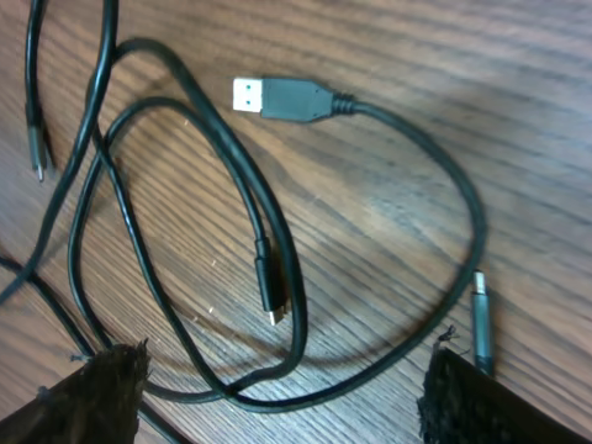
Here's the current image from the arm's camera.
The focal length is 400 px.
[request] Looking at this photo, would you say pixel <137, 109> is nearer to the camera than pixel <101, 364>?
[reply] no
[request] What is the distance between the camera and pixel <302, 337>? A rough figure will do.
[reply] around 17 centimeters
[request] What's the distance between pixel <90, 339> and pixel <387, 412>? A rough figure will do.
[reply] around 16 centimeters
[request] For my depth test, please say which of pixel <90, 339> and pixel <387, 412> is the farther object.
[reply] pixel <90, 339>
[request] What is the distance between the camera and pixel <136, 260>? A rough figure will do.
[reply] around 20 centimeters
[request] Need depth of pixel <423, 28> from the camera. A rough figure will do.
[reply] around 14 centimeters
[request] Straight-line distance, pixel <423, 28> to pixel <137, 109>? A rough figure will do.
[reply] around 13 centimeters
